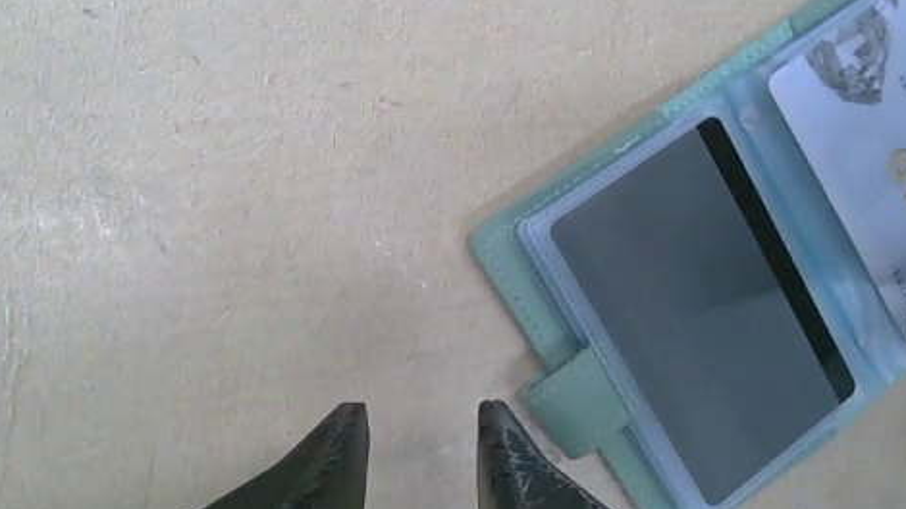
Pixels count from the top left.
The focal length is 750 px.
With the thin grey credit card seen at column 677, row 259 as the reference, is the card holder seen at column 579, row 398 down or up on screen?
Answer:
Down.
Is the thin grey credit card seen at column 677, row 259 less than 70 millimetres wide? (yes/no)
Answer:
Yes.
